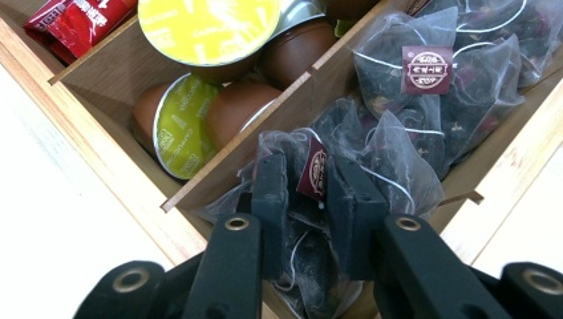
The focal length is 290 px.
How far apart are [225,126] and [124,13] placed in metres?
0.078

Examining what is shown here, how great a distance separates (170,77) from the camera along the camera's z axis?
14.9 centimetres

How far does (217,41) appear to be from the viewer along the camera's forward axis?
10.5 cm

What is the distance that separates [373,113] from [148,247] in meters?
0.140

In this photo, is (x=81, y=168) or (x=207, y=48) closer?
(x=207, y=48)

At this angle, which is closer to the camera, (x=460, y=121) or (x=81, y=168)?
(x=460, y=121)

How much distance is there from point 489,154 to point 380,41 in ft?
0.200

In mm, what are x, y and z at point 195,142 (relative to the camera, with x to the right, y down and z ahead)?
(-41, -8, 140)

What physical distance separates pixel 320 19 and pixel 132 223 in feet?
0.492

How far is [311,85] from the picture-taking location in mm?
115

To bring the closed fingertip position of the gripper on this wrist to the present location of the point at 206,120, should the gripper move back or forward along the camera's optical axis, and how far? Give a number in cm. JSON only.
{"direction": "forward", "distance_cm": 2.5}

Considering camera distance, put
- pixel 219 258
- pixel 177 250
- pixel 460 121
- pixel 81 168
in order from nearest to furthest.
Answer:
1. pixel 219 258
2. pixel 177 250
3. pixel 460 121
4. pixel 81 168

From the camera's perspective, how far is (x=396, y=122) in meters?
0.107

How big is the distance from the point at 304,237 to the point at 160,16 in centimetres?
9.5

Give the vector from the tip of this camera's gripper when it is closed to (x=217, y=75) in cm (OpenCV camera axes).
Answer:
(-3.5, -4.0, 0.4)

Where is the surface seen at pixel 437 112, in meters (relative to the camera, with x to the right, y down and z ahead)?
(0.067, -0.020, 0.123)

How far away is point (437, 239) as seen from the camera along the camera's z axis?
2.42 inches

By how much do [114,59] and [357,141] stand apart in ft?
0.379

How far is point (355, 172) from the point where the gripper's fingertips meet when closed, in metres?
0.026

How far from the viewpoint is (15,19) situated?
0.138 metres

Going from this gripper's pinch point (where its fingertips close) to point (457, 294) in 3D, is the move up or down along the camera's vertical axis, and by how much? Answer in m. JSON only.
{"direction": "down", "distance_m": 0.016}

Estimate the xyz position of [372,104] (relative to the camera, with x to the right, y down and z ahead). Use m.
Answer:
(0.042, -0.025, 0.132)

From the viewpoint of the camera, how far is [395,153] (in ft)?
0.347

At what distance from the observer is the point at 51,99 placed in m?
0.107

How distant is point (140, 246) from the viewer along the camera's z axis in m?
0.162

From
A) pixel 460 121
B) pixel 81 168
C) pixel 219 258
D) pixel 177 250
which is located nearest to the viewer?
pixel 219 258
